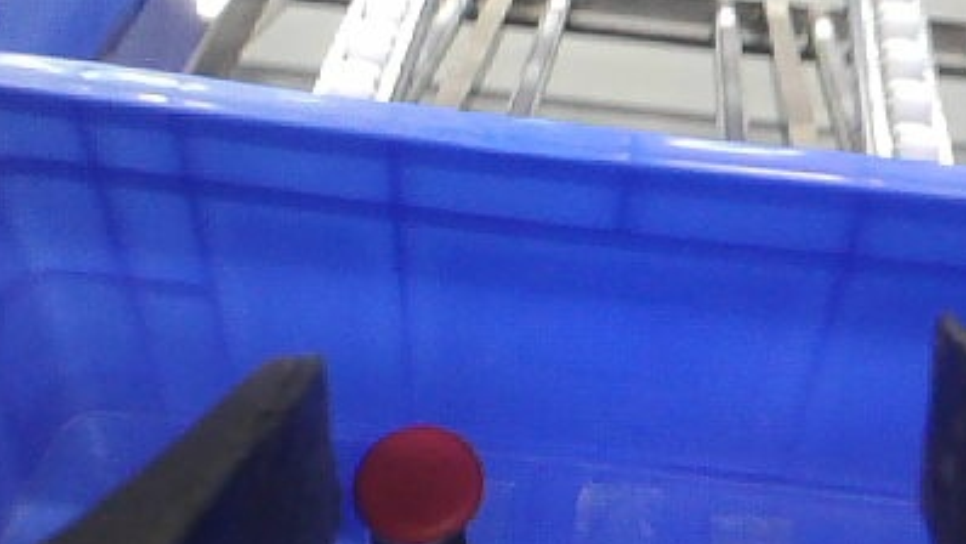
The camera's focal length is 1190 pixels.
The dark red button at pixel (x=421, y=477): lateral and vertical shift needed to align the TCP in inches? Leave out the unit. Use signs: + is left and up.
+2.3, -6.3
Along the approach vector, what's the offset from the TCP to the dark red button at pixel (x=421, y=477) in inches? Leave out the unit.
7.9
